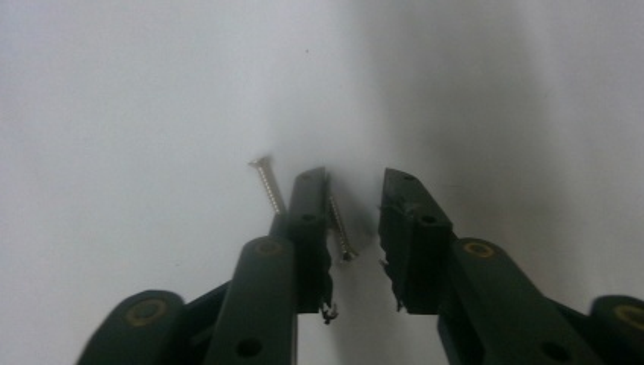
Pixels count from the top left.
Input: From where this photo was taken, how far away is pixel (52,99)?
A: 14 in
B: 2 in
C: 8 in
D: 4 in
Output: D
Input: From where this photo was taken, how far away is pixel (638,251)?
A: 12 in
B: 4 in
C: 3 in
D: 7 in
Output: B
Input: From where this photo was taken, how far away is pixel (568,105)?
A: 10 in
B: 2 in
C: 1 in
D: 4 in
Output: D
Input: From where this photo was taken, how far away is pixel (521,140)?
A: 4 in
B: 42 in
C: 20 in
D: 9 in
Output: A
